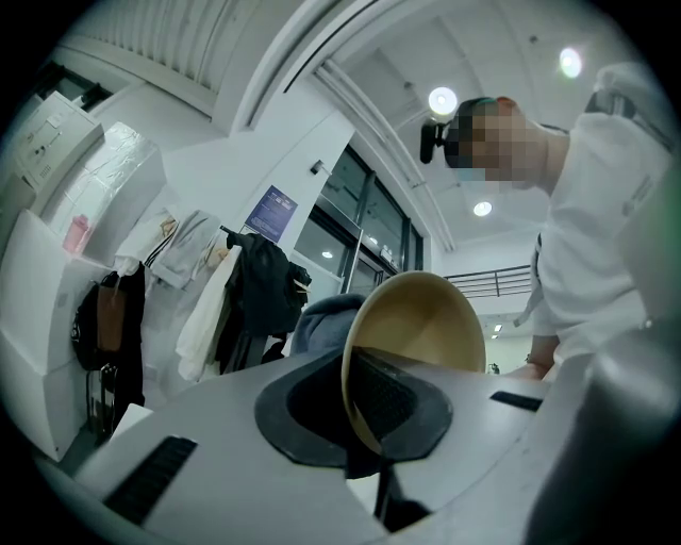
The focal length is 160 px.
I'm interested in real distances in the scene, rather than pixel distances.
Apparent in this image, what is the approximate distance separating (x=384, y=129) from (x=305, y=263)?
299.2cm

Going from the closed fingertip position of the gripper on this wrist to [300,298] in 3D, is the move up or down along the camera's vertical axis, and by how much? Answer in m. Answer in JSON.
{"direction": "down", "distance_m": 0.126}

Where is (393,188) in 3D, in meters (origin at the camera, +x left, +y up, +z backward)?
(-1.145, 1.895, -3.448)

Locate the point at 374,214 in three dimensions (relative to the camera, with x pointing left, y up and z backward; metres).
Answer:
(-0.595, 1.105, -3.088)

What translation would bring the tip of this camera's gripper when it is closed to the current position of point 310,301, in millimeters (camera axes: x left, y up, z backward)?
(396, -314, -1669)

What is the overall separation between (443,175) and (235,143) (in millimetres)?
4037

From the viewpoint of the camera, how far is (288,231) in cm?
130.4

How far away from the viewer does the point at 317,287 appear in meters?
1.89

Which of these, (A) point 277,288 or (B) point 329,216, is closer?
(A) point 277,288

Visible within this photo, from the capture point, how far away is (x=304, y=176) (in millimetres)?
1500

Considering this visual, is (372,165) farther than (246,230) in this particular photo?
Yes

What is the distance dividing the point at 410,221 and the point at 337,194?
2.52m

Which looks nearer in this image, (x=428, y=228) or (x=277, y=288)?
(x=277, y=288)

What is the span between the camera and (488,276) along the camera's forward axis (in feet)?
11.47

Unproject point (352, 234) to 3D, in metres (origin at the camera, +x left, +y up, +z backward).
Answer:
(-0.122, 0.506, -2.286)

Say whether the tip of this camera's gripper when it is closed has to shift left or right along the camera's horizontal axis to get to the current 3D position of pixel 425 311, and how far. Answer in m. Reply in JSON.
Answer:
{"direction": "right", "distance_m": 0.063}

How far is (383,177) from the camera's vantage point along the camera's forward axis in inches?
128.02

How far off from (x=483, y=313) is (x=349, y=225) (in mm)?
3994

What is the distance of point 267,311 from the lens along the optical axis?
0.73m

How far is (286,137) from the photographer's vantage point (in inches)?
54.48

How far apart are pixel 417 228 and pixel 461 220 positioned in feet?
4.44

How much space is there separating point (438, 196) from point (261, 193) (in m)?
4.18

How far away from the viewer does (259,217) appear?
1.13m

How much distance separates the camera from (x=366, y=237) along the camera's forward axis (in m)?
2.51

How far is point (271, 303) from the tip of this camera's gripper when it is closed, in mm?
754

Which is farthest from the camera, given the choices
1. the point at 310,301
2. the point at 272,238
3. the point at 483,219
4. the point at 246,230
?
the point at 483,219

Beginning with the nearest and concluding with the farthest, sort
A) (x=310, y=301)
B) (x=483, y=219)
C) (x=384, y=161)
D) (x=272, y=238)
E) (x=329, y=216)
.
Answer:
(x=272, y=238) < (x=310, y=301) < (x=329, y=216) < (x=384, y=161) < (x=483, y=219)
